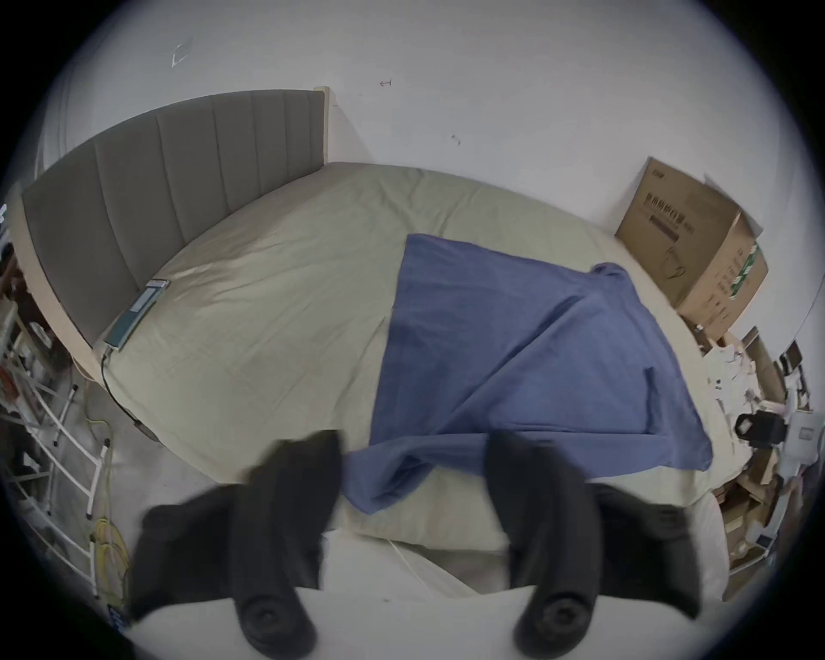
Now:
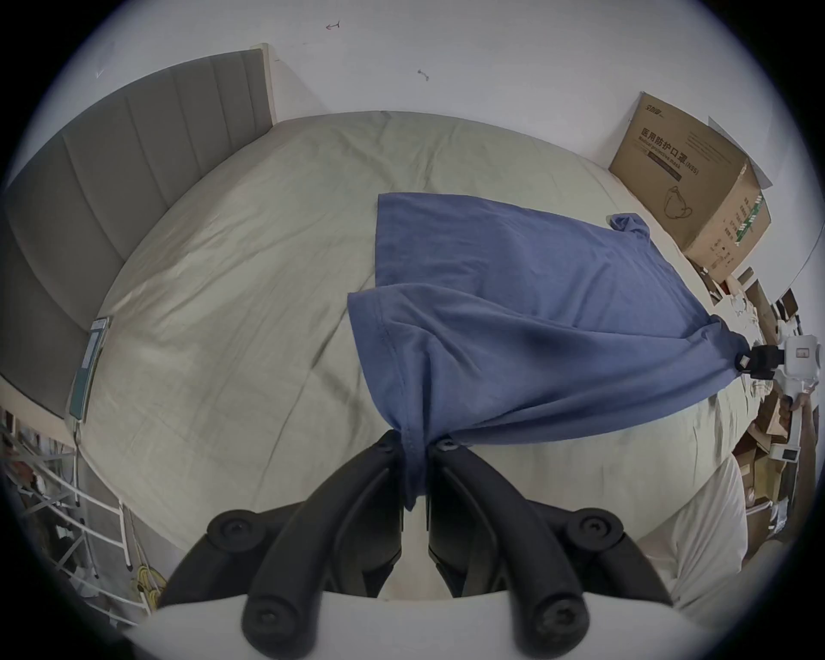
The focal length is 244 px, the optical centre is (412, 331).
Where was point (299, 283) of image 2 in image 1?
[337, 289]
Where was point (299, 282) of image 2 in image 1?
[337, 288]
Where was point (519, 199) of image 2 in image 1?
[513, 254]
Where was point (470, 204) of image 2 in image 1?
[470, 255]
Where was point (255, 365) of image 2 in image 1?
[297, 332]
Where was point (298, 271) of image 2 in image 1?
[338, 282]
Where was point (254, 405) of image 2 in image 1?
[290, 355]
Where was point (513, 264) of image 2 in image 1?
[493, 298]
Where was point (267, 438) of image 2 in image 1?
[295, 376]
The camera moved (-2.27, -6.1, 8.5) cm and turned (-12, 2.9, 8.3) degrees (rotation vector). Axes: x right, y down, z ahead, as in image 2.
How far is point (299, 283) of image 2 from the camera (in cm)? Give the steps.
In image 1: (337, 289)
Lens distortion: too large to triangulate
Estimated depth ~ 21.9 cm
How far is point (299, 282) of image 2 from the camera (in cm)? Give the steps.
In image 1: (337, 288)
Lens distortion: too large to triangulate
Estimated depth ~ 22.0 cm
